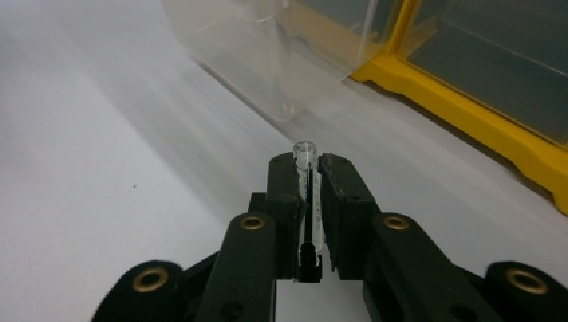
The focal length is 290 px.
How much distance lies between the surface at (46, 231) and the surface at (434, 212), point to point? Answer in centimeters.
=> 20.8
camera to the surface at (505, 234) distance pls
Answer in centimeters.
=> 15.4
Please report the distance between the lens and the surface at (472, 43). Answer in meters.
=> 0.158
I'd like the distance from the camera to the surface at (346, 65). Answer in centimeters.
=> 17.4
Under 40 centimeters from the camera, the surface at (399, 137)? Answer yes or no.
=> Yes
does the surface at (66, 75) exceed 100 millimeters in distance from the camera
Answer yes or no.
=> Yes
